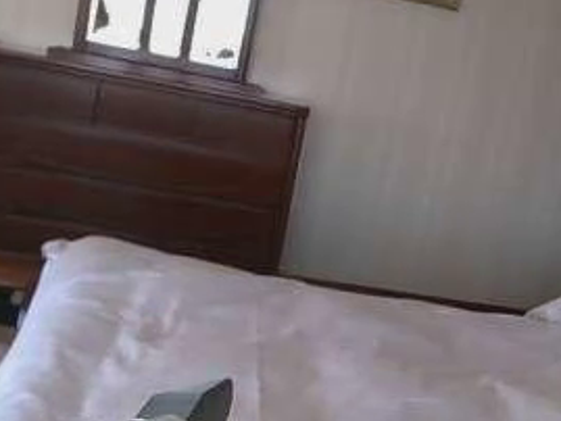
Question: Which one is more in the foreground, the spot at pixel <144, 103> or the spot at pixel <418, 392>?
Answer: The nearer one is the spot at pixel <418, 392>.

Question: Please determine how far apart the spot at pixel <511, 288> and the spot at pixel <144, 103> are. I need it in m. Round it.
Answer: Estimated: 1.9m.

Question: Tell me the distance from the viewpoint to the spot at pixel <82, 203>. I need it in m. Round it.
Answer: The depth is 3.1m.

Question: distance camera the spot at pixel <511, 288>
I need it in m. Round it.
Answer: Around 3.8m.

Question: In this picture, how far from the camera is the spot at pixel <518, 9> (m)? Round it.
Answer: About 3.6m.

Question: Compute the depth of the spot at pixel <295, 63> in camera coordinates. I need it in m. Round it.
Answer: Roughly 3.5m.

